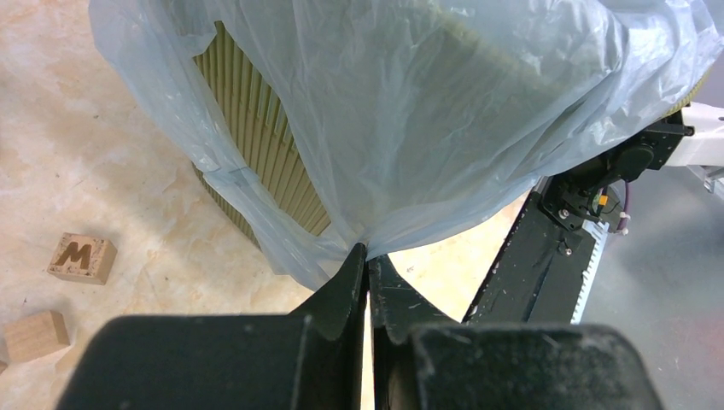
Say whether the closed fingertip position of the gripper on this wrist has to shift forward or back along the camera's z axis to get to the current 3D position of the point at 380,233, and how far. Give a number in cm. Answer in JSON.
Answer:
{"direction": "back", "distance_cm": 2.8}

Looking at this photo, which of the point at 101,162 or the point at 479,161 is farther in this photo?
the point at 101,162

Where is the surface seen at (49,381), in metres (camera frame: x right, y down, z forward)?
(-0.221, 0.123, 0.254)

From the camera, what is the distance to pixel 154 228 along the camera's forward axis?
0.316m

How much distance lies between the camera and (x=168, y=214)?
0.324m

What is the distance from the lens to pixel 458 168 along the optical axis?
0.104m

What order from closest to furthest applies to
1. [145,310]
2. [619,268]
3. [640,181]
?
[145,310] → [619,268] → [640,181]

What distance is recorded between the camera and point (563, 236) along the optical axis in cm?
49.4

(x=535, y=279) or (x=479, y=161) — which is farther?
(x=535, y=279)

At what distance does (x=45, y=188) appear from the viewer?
29.6 centimetres

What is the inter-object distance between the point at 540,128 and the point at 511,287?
1.255 ft

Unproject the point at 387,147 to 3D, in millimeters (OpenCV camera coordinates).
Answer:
(6, -17, 111)

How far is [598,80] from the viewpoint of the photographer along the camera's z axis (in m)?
0.081

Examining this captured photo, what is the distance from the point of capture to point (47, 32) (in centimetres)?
34.3

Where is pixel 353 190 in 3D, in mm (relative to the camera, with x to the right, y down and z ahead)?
(-5, -5, 124)

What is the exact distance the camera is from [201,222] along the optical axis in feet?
1.089

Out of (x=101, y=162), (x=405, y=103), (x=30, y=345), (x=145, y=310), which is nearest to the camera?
(x=405, y=103)

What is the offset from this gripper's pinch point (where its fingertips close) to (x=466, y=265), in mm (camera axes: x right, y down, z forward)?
(113, 50, 275)

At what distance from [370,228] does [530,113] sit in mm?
60

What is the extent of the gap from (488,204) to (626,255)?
21.59 inches

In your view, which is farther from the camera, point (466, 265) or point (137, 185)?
point (466, 265)

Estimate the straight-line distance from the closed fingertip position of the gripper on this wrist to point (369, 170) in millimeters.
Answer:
44

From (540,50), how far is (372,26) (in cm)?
3.9

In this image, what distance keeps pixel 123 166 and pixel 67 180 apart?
0.137ft

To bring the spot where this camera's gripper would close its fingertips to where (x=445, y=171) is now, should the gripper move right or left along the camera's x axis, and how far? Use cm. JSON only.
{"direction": "right", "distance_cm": 2.2}

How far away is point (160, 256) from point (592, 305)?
0.498m

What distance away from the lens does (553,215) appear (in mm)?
496
